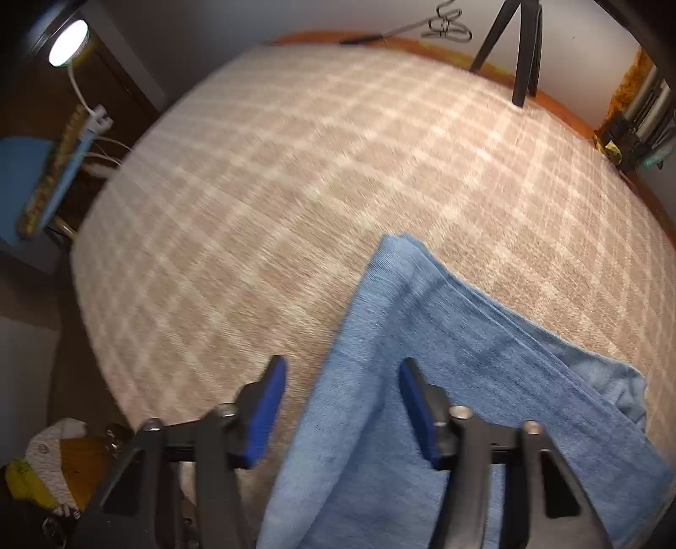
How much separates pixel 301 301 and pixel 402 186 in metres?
0.12

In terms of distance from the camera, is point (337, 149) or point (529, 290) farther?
point (337, 149)

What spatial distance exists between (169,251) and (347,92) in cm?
25.9

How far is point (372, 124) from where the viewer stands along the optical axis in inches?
8.32

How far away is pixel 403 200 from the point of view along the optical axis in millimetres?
184

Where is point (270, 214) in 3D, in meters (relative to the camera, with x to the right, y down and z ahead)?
(-0.056, -0.059, 0.197)

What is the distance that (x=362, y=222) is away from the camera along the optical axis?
184 millimetres

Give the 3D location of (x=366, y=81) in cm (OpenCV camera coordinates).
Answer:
(3.2, -24.4, 23.3)

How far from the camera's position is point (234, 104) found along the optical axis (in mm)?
265

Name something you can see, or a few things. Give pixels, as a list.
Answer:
- cable [444,25]
- lamp [68,42]
- blue chair [38,178]
- tripod [524,50]
- folded pants [422,359]

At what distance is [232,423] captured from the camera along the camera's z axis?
6.7 cm

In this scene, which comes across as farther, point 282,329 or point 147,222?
point 147,222

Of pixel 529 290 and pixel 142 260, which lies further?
pixel 142 260

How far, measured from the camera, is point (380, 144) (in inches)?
7.99

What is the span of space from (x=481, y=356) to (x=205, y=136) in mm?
368

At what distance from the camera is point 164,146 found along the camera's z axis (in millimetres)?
275

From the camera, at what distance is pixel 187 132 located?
27.0 cm

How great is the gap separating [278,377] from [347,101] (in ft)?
0.89
